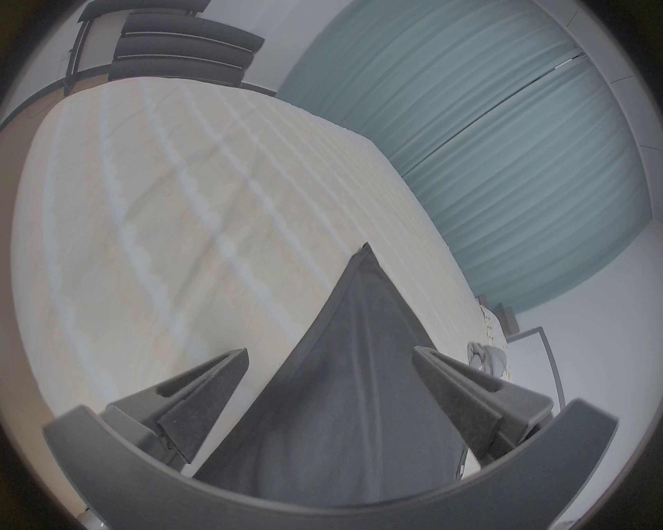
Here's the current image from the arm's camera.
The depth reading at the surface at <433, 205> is 129.2 cm.
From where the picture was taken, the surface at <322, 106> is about 135.1 cm away.
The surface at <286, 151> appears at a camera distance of 30.0 cm.
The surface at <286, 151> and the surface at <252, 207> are 17.7 cm apart.
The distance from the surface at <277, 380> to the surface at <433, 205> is 156.1 cm.
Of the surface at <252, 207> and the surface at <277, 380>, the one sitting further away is the surface at <252, 207>.
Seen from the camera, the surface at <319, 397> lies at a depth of 14.7 cm.
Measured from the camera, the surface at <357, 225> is 34.1 cm away.
